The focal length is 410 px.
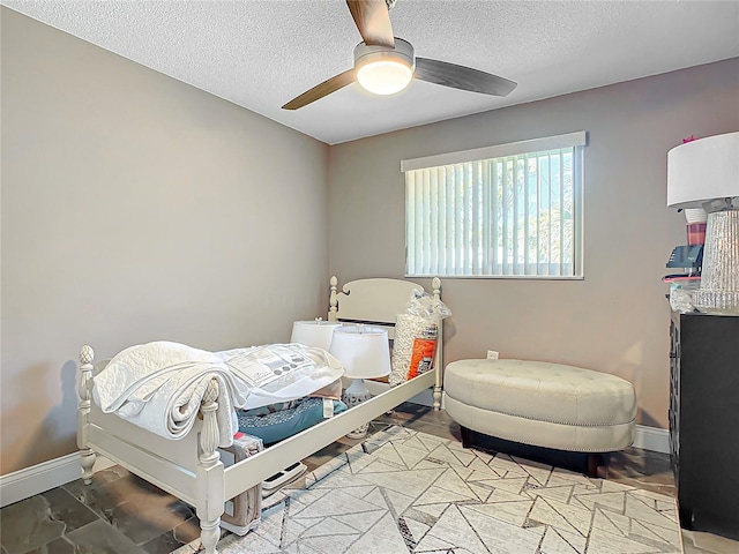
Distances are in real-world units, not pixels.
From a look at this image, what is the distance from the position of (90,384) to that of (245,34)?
2074mm

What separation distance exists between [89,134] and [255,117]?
133cm

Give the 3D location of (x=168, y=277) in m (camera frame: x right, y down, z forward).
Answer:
(-1.36, 0.00, 2.78)

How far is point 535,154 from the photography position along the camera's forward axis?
3.19 meters

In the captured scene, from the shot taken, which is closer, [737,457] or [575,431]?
[737,457]

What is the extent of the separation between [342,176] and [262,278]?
1.41 meters

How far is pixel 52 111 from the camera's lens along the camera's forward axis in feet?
7.36

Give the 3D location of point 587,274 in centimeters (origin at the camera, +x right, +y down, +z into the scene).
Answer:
(159, -2, 300)

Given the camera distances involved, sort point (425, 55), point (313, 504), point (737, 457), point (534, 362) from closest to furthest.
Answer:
1. point (737, 457)
2. point (313, 504)
3. point (425, 55)
4. point (534, 362)

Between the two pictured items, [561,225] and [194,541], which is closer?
[194,541]

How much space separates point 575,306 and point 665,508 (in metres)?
1.38

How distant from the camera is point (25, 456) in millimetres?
2162

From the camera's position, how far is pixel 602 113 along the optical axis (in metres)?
2.93

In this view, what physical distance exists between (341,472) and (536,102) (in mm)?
2979

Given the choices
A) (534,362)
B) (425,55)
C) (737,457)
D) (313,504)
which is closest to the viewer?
(737,457)

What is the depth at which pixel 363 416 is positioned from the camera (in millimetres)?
2414

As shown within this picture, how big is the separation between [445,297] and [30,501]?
2.99 metres

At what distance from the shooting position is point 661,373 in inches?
109

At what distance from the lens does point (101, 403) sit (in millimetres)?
1806

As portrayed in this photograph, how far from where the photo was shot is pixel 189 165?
291cm

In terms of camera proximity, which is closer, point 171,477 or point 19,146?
point 171,477

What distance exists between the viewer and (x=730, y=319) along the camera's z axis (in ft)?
5.39

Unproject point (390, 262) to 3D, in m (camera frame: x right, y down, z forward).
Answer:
(0.20, -0.14, 3.92)
